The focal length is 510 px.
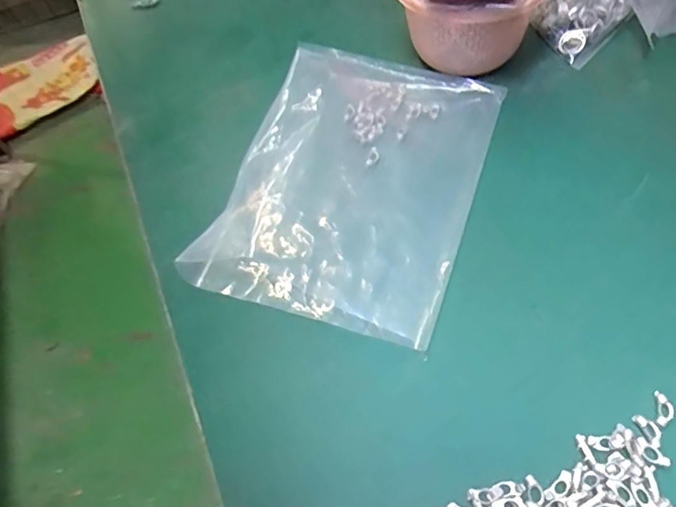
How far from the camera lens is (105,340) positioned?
1319 mm

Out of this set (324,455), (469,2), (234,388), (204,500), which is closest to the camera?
(324,455)

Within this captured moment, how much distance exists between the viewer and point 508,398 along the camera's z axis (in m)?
0.329

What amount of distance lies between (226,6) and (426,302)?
538 mm

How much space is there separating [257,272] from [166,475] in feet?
2.701

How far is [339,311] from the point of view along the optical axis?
0.377 m

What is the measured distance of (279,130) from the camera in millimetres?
436

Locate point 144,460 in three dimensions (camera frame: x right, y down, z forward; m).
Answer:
(-0.397, 0.428, 1.077)

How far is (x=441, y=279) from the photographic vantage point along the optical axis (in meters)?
0.382

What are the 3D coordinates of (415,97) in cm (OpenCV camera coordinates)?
(7.7, -15.5, 50.0)

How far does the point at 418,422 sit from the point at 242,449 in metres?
0.117

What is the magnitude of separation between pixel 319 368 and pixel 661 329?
24.5cm

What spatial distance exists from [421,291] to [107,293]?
1245 millimetres

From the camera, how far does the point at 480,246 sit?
391 mm

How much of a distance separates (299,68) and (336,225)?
16.6 centimetres

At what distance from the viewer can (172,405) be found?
1109mm

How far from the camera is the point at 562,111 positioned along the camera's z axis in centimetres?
47.2

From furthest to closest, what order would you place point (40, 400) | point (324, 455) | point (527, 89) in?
point (40, 400) > point (527, 89) > point (324, 455)

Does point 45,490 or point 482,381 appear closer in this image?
point 482,381

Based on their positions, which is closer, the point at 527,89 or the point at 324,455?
the point at 324,455

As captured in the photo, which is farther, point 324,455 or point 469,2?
point 469,2

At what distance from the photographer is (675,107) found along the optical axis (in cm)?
46.6

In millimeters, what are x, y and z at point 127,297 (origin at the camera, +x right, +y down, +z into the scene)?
(-554, 117, 1384)
